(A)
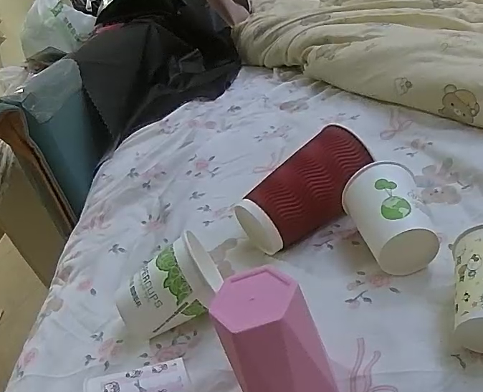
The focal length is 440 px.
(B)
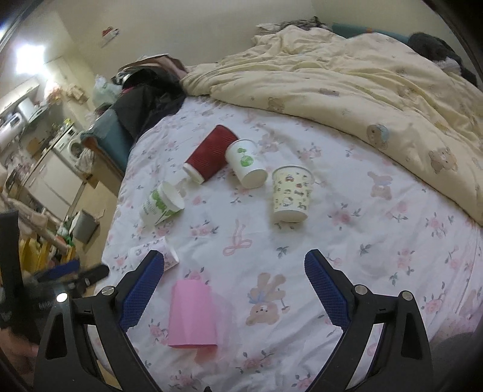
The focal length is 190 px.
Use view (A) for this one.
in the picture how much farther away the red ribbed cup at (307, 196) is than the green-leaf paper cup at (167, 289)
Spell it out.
Six centimetres.
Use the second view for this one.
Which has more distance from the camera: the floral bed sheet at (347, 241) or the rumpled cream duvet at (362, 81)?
The rumpled cream duvet.
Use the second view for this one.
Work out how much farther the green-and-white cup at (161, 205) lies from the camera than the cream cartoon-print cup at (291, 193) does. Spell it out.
Eight centimetres.
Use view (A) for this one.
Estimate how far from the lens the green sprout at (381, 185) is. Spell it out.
Thirty-five centimetres.
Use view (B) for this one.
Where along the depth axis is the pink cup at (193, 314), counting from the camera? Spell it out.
Twenty centimetres.
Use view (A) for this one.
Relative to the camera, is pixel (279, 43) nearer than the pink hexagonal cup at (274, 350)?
No.
